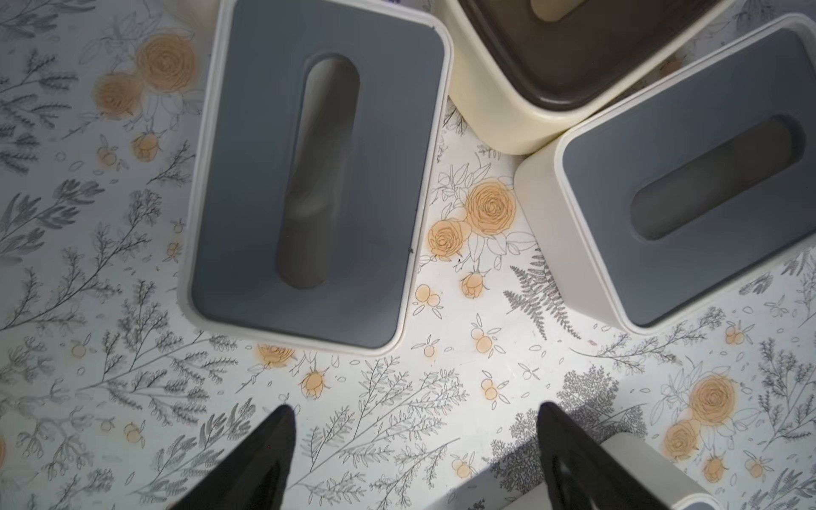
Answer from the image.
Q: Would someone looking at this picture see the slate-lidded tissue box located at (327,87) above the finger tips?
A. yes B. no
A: A
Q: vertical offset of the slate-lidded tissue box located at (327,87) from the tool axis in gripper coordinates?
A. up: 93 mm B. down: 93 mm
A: A
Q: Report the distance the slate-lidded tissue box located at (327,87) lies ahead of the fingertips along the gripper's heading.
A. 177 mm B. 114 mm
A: B
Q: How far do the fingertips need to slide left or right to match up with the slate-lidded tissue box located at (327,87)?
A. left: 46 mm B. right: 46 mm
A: A
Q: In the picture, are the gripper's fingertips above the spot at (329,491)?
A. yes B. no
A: A
